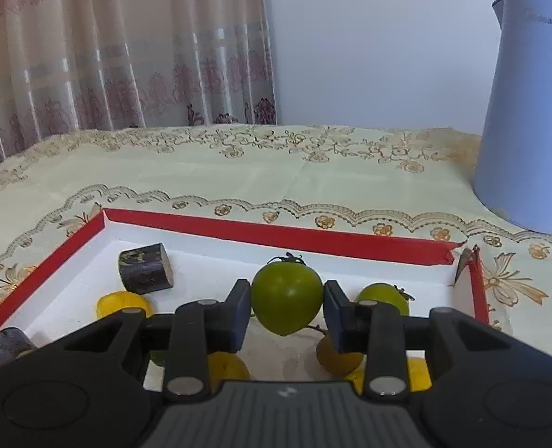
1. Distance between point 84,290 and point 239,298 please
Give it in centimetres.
21.2
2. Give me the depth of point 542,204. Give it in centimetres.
25.7
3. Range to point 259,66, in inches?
48.5
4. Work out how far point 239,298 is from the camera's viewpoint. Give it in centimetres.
11.2
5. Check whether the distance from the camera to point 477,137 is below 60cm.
yes
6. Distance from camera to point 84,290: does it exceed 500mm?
no
